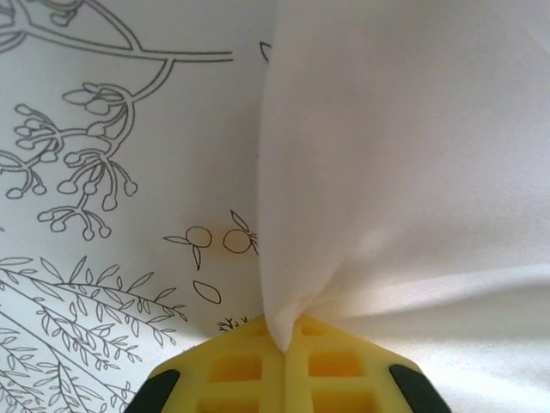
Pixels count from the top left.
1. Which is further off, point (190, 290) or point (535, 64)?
Point (190, 290)
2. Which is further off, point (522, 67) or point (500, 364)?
Point (500, 364)
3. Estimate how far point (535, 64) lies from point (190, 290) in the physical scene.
Approx. 9.1 cm
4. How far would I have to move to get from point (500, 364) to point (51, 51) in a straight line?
Approx. 14.1 cm
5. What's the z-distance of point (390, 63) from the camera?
Approx. 6.5 cm
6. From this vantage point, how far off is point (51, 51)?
Approx. 6.1 cm
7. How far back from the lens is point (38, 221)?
Approx. 7.6 cm
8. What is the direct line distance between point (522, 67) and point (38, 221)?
Approx. 10.8 cm
